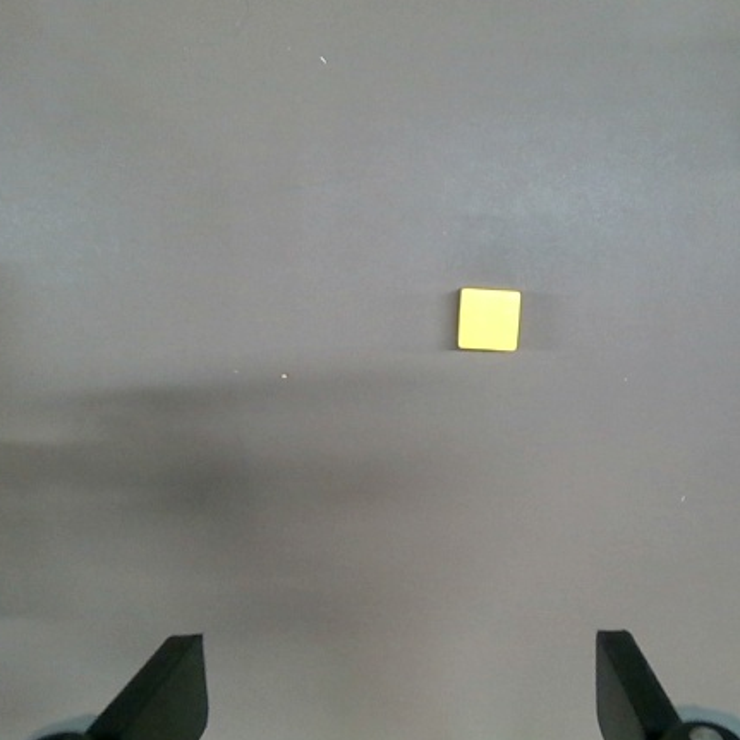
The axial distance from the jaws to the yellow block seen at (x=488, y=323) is 0.404 metres.
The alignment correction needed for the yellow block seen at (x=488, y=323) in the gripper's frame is 0.050 metres to the right and 0.080 metres up.
